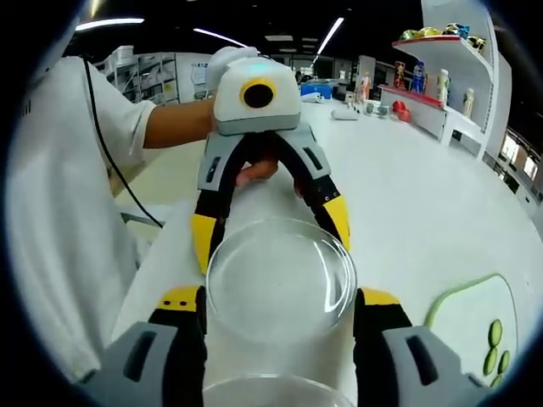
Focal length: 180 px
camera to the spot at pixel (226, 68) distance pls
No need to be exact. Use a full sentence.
The z-distance from the camera to the spot at pixel (226, 68) is 0.11 m.
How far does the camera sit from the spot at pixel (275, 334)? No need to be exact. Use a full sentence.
The spot at pixel (275, 334) is at a depth of 0.10 m.
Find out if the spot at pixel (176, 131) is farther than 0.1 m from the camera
Yes
